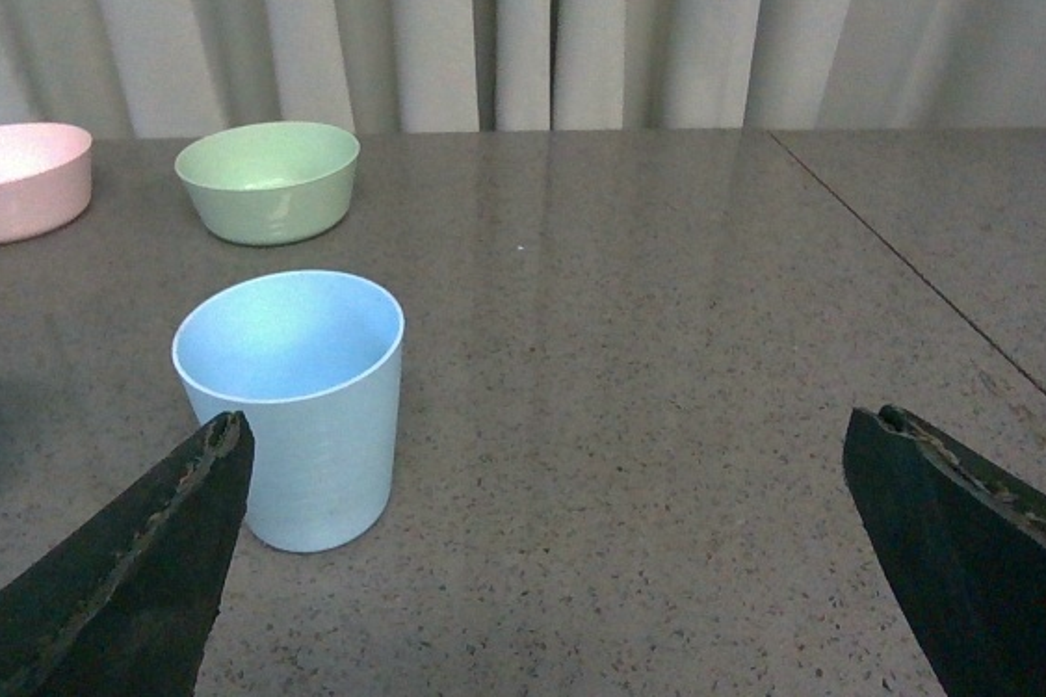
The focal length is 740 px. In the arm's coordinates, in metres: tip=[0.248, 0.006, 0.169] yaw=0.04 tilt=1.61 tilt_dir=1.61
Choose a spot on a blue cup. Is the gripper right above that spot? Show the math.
Blue cup: at (296, 352)
Where the gripper would land: below the picture
Error right in the picture ≈ -0.080 m
Error up in the picture ≈ 0.161 m
Picture right, in the arm's axes = (cos(yaw), sin(yaw)) = (cos(0.04), sin(0.04)) = (0.999, 0.040)
Picture up, in the arm's axes = (-sin(yaw), cos(yaw)) = (-0.040, 0.999)
Move = error right × picture right + error up × picture up = -0.080 × (0.999, 0.040) + 0.161 × (-0.040, 0.999) = (-0.086, 0.158) m
Target = tip + move = (0.248, 0.006) + (-0.086, 0.158) = (0.162, 0.164) m
Distance to move = √((-0.086)² + 0.158²) = 0.180 m
Lined up (within 0.02 m)? 0.180 ≥ 0.02, so no
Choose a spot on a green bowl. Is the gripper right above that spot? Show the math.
Green bowl: at (285, 203)
Where the gripper would land: below the picture
Error right in the picture ≈ -0.124 m
Error up in the picture ≈ 0.333 m
Picture right, in the arm's axes = (cos(yaw), sin(yaw)) = (cos(0.04), sin(0.04)) = (0.999, 0.040)
Picture up, in the arm's axes = (-sin(yaw), cos(yaw)) = (-0.040, 0.999)
Move = error right × picture right + error up × picture up = -0.124 × (0.999, 0.040) + 0.333 × (-0.040, 0.999) = (-0.137, 0.328) m
Target = tip + move = (0.248, 0.006) + (-0.137, 0.328) = (0.111, 0.334) m
Distance to move = √((-0.137)² + 0.328²) = 0.355 m
Lined up (within 0.02 m)? 0.355 ≥ 0.02, so no
